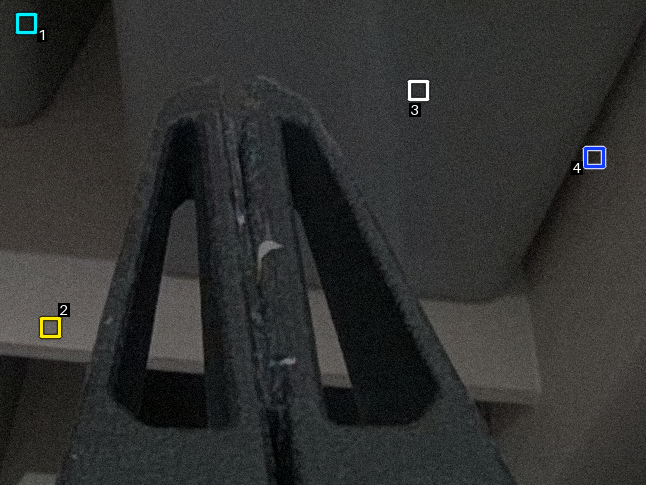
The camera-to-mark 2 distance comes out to 624 mm.
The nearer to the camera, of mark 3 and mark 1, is mark 3.
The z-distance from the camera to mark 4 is 569 mm.
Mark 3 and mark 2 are 272 mm apart.
